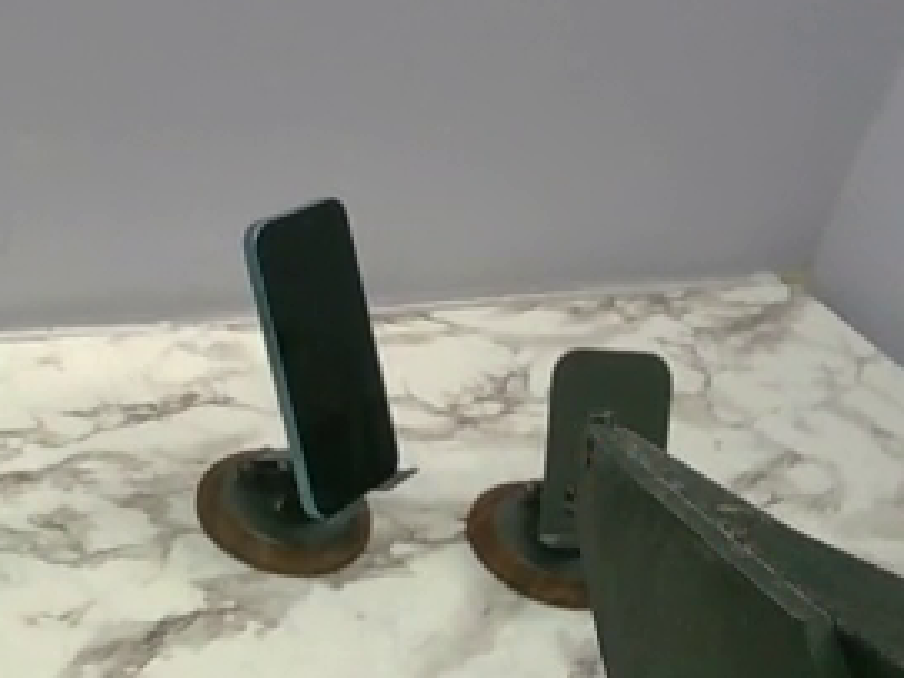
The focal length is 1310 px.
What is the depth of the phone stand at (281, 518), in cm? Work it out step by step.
True size: about 8.7 cm
Endpoints: (209, 473), (347, 560)
Size in pixels = sqrt((347 - 209)^2 + (560 - 473)^2) = 163 px
Depth = focal length * true size / size in pixels = 1310 * 8.7 / 163 = 69.9 cm
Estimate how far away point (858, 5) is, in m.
0.93
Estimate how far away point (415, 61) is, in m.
0.81
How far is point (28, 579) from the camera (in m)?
0.62
